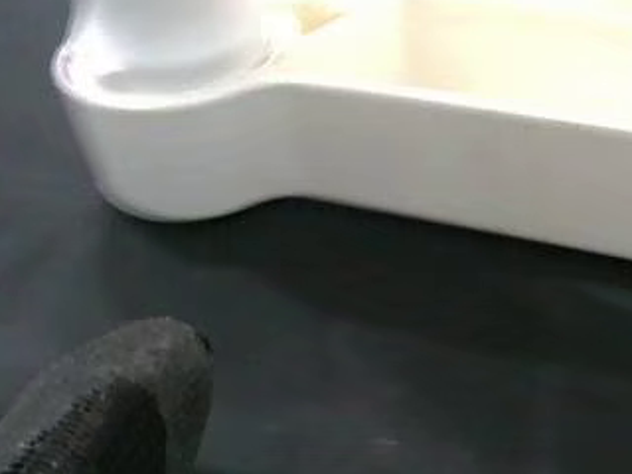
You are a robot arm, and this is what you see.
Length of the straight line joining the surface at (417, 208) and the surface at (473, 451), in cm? 6.8 cm.
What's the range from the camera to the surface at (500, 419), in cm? 18.5 cm.
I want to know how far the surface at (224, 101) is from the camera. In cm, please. 21.6 cm.
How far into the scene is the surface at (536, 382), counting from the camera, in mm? 190 mm.
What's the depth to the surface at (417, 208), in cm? 21.6 cm.
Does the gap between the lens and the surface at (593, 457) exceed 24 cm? No.
